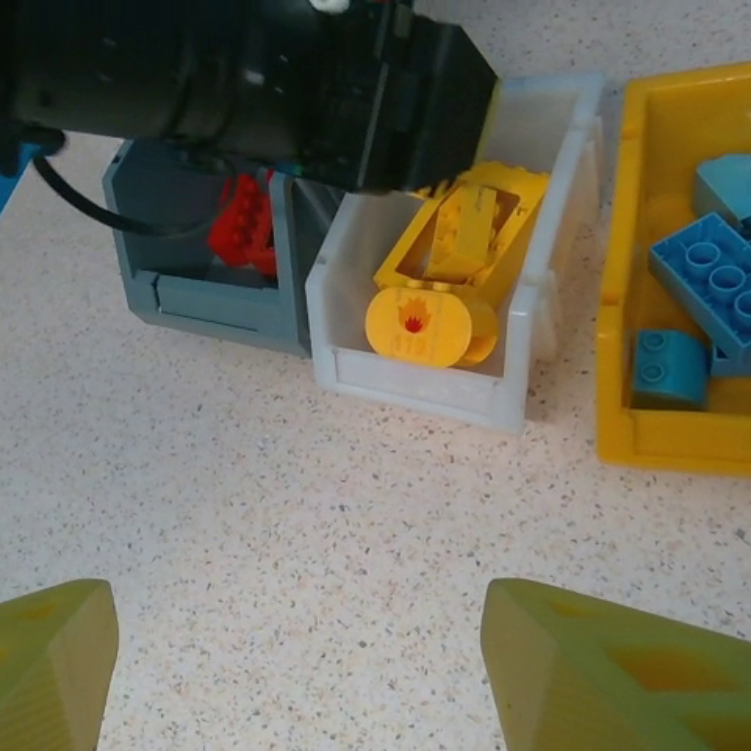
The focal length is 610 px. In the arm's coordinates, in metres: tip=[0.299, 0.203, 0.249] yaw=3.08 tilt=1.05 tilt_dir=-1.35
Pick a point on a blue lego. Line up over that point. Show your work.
Blue lego: at (670, 360)
Spot straight below the gripper: (526, 687)
Error right in the picture ≈ 0.092 m
Error up in the picture ≈ 0.130 m
Picture right, in the arm's axes = (cos(yaw), sin(yaw)) = (cos(3.08), sin(3.08)) = (-0.998, 0.062)
Picture up, in the arm's axes = (-sin(yaw), cos(yaw)) = (-0.062, -0.998)
Move = error right × picture right + error up × picture up = 0.092 × (-0.998, 0.062) + 0.130 × (-0.062, -0.998) = (-0.100, -0.124) m
New position = tip + move = (0.299, 0.203) + (-0.100, -0.124) = (0.199, 0.079) m
Distance to move = √((-0.100)² + (-0.124)²) = 0.159 m
Lined up before moving (within 0.02 m)? 0.159 ≥ 0.02, so no
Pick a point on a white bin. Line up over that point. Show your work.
White bin: at (548, 129)
Spot straight below the gripper: (526, 687)
Error right in the picture ≈ 0.071 m
Error up in the picture ≈ 0.271 m
Picture right, in the arm's axes = (cos(yaw), sin(yaw)) = (cos(3.08), sin(3.08)) = (-0.998, 0.062)
Picture up, in the arm's axes = (-sin(yaw), cos(yaw)) = (-0.062, -0.998)
Move = error right × picture right + error up × picture up = 0.071 × (-0.998, 0.062) + 0.271 × (-0.062, -0.998) = (-0.088, -0.266) m
New position = tip + move = (0.299, 0.203) + (-0.088, -0.266) = (0.211, -0.063) m
Distance to move = √((-0.088)² + (-0.266)²) = 0.280 m
Lined up before moving (within 0.02 m)? 0.280 ≥ 0.02, so no
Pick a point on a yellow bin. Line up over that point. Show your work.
Yellow bin: at (684, 118)
Spot straight below the gripper: (526, 687)
Error right in the picture ≈ 0.129 m
Error up in the picture ≈ 0.239 m
Picture right, in the arm's axes = (cos(yaw), sin(yaw)) = (cos(3.08), sin(3.08)) = (-0.998, 0.062)
Picture up, in the arm's axes = (-sin(yaw), cos(yaw)) = (-0.062, -0.998)
Move = error right × picture right + error up × picture up = 0.129 × (-0.998, 0.062) + 0.239 × (-0.062, -0.998) = (-0.144, -0.231) m
New position = tip + move = (0.299, 0.203) + (-0.144, -0.231) = (0.155, -0.028) m
Distance to move = √((-0.144)² + (-0.231)²) = 0.272 m
Lined up before moving (within 0.02 m)? 0.272 ≥ 0.02, so no
